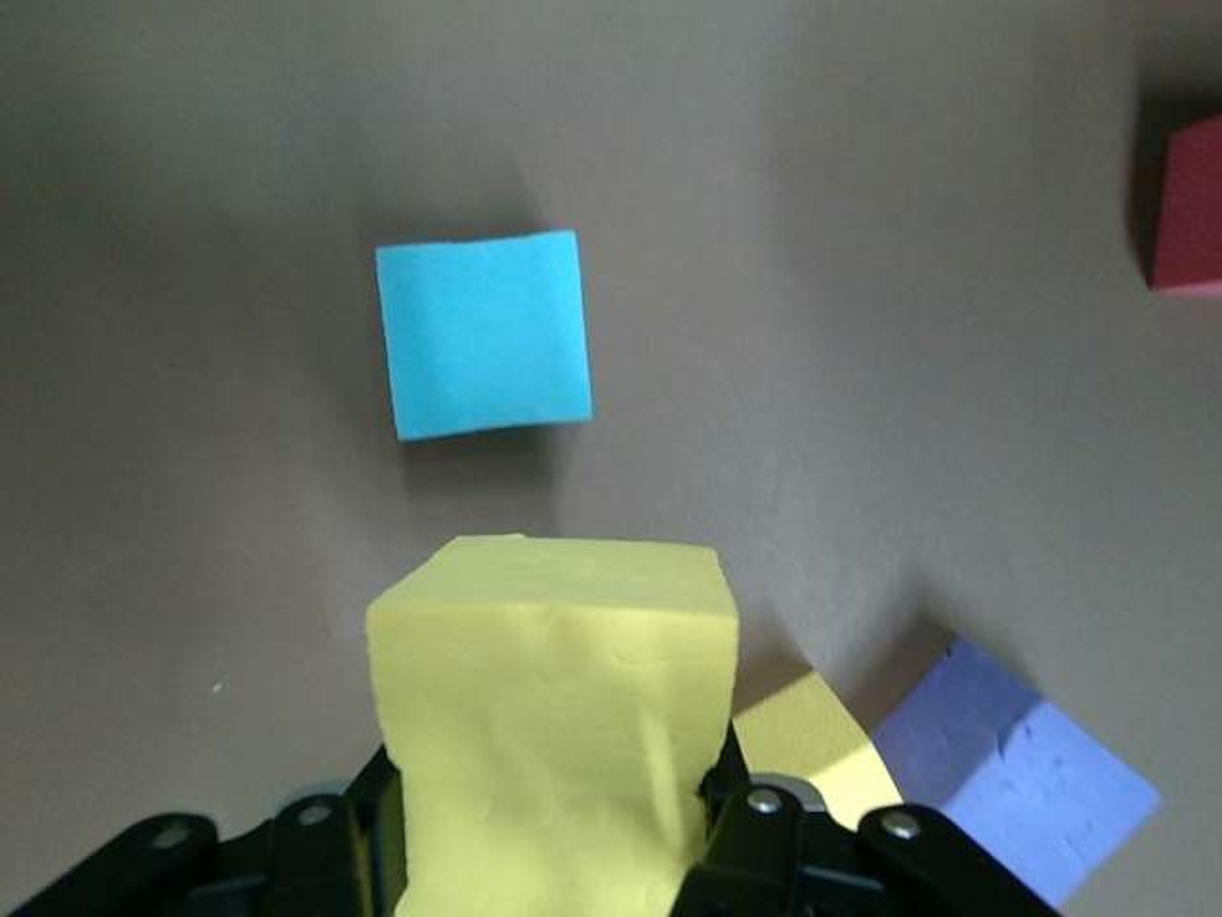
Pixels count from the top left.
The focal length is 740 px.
1. Jaw opening for the sky blue block located at [482, 316]? No need to be exact. Don't use digits.
Six centimetres
2. Can you tell how far the yellow block located at [554, 677] is from the camera? No need to be exact. Don't use digits.
Thirteen centimetres
3. Which sits closer to the camera, the pink block located at [1190, 228] or the sky blue block located at [482, 316], in this frame?
The sky blue block
